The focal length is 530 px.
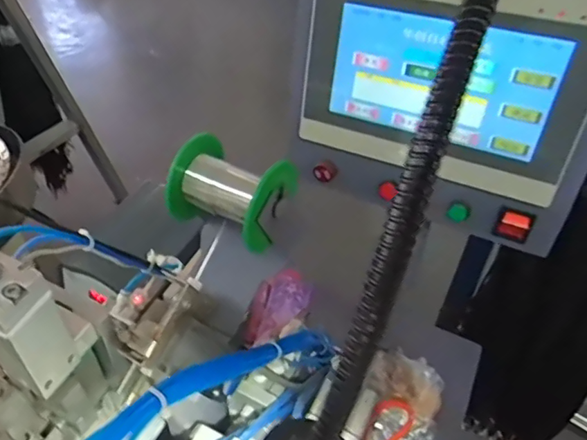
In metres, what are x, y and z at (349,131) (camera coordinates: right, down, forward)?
(0.045, -0.074, 0.437)

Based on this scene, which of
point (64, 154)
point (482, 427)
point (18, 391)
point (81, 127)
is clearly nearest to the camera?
point (18, 391)

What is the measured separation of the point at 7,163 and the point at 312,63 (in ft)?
1.488

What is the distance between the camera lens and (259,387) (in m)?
0.454

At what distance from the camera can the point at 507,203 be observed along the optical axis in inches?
16.33

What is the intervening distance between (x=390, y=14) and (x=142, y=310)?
357mm

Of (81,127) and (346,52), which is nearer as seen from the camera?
(346,52)

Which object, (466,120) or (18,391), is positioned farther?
(466,120)

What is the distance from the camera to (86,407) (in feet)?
1.156

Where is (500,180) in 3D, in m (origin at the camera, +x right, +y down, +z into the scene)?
(0.153, -0.030, 0.404)

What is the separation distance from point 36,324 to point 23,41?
112.4 centimetres

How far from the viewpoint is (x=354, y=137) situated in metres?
0.439

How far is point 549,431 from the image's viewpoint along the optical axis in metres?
0.972

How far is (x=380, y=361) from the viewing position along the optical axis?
24.21 inches

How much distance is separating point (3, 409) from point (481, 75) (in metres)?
0.386

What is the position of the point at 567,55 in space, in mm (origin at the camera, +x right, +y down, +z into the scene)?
(174, -106, 347)

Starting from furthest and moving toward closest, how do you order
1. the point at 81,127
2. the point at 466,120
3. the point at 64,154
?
the point at 64,154 → the point at 81,127 → the point at 466,120

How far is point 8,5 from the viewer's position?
1105 millimetres

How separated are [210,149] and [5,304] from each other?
188mm

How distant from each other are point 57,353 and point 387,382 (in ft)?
1.248

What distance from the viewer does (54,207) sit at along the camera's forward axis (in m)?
1.590

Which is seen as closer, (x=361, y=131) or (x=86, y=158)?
(x=361, y=131)

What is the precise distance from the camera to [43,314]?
0.963 ft
